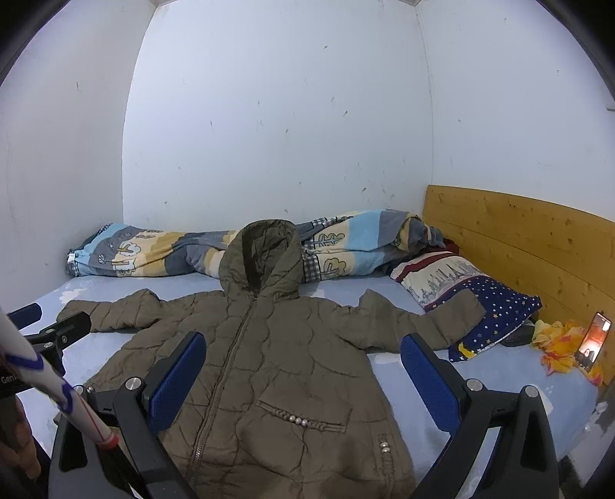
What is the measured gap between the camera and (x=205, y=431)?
24.7 centimetres

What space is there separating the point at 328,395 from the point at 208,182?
1.23 meters

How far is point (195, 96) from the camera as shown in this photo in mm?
1002

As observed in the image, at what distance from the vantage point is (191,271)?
0.89 meters

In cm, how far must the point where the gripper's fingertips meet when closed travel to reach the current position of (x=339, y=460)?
22.9

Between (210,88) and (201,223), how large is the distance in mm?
817

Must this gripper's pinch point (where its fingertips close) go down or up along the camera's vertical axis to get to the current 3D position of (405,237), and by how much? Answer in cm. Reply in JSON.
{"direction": "up", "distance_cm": 13.8}

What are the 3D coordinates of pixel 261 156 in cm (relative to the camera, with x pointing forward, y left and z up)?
(116.5, 22.4, 58.0)

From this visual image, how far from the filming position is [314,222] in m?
1.00

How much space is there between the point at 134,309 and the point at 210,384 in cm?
32.4

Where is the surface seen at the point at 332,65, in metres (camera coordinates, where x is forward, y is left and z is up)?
(0.990, -0.169, 1.137)

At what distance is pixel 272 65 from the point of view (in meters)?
0.97

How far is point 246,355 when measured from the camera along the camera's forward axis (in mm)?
417

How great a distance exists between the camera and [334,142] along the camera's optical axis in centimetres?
115.8

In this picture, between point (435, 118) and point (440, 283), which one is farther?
point (435, 118)

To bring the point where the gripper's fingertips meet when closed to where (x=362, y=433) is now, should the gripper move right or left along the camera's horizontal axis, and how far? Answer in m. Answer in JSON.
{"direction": "right", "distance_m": 0.079}

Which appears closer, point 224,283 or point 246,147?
point 224,283

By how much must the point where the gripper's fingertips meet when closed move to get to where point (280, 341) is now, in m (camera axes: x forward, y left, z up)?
(0.343, 0.048, -0.124)

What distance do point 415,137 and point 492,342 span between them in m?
1.21

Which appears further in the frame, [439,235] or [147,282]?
[439,235]

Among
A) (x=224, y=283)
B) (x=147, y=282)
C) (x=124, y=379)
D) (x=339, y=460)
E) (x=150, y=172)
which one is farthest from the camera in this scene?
(x=150, y=172)

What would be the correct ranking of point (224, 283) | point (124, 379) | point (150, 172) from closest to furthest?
point (124, 379) → point (224, 283) → point (150, 172)

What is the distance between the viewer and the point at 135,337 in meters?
0.40

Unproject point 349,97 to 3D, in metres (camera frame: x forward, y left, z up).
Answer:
(1.067, -0.258, 0.934)

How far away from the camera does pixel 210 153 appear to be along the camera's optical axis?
3.728 feet

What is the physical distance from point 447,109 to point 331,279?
3.855 feet

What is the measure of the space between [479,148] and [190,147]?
150.9 centimetres
